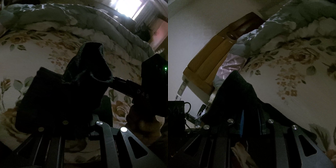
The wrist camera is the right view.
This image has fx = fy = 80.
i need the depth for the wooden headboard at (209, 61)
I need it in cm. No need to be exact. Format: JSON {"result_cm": 95}
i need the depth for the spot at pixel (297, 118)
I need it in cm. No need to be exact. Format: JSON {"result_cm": 17}
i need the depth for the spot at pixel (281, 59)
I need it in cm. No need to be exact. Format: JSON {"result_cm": 41}
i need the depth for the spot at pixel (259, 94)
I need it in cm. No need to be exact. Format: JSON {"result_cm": 35}
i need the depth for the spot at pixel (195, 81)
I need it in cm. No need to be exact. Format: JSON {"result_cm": 87}
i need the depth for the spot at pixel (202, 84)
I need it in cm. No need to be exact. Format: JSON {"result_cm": 91}
